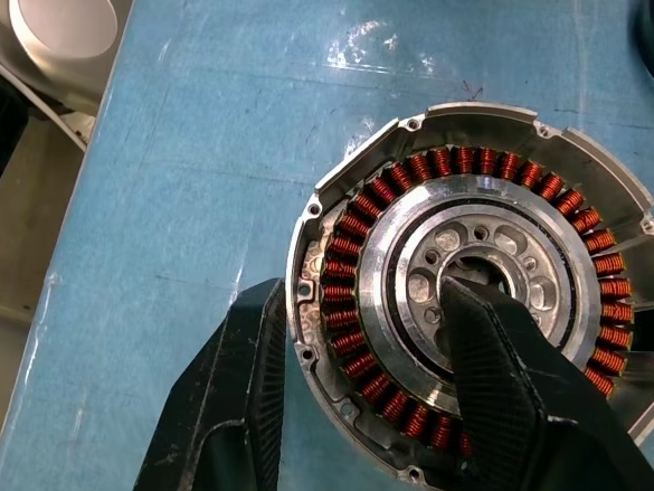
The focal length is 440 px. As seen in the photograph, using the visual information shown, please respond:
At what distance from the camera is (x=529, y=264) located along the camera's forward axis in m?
0.11

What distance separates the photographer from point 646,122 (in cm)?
14.4

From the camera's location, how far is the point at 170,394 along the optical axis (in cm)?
6.6

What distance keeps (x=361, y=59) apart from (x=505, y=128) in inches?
2.33

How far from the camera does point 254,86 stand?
0.15 m

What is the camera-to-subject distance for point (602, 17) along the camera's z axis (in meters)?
0.15

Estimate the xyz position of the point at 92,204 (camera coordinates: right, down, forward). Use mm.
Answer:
(-76, -13, 141)

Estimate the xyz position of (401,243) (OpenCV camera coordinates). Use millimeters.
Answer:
(19, 0, 113)

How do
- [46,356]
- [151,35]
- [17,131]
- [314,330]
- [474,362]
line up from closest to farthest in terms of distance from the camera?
[474,362]
[314,330]
[46,356]
[151,35]
[17,131]

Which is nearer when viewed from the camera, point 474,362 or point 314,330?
point 474,362

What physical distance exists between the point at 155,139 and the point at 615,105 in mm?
151

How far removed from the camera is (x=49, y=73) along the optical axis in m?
0.28

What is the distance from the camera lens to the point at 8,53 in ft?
0.88

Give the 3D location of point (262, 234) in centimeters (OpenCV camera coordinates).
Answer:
(-2.0, -0.3, 13.6)

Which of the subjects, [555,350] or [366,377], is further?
[366,377]

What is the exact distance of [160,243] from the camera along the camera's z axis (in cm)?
13.7

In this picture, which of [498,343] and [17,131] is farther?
[17,131]

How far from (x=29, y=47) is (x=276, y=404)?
298 mm

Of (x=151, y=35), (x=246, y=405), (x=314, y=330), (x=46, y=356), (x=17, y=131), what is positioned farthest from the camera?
(x=17, y=131)

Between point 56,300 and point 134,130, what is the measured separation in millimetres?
61

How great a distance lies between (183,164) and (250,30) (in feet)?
0.18

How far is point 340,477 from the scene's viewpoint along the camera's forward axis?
120 millimetres

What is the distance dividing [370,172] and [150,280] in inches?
2.92
